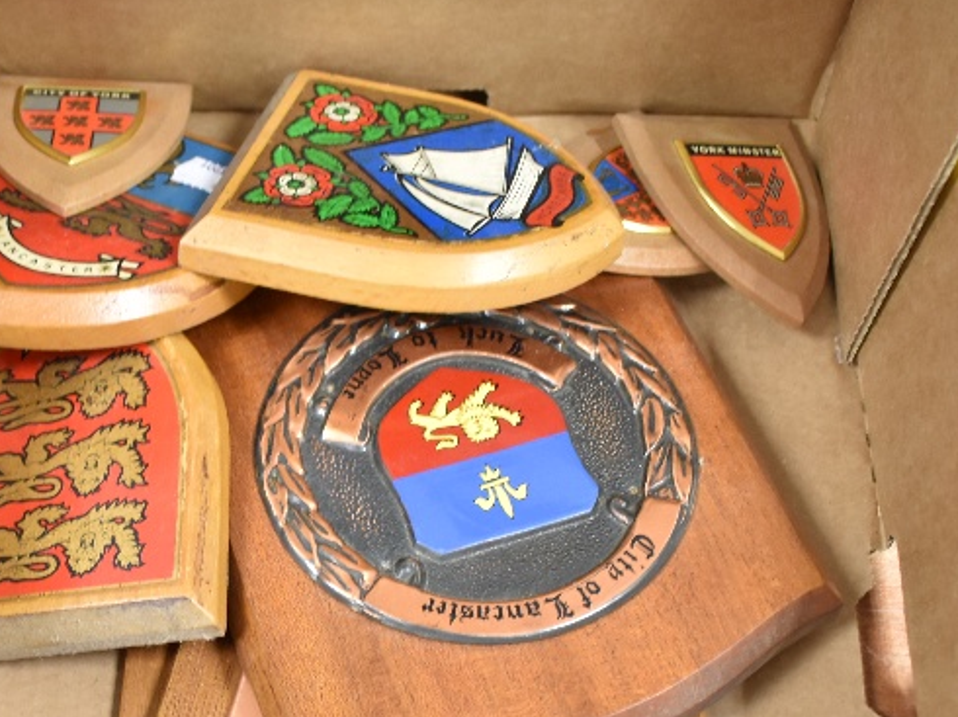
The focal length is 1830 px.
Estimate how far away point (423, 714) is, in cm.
56.6
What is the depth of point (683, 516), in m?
0.594
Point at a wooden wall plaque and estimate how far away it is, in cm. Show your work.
Pixel: (481, 581)
Edge pixels: (235, 510), (816, 563)
Apparent size = √((816 − 235)² + (563 − 510)²) = 583 px
Actual size ≈ 18.9 cm
Depth = focal length × actual size ÷ apparent size = 1830 × 18.9 ÷ 583 = 59.3 cm
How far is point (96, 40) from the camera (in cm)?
66.0
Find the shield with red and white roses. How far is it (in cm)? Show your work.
Pixel: (401, 202)
Edge pixels: (221, 190), (620, 221)
Apparent size = √((620 − 221)² + (221 − 190)²) = 400 px
Actual size ≈ 13.1 cm
Depth = focal length × actual size ÷ apparent size = 1830 × 13.1 ÷ 400 = 59.9 cm
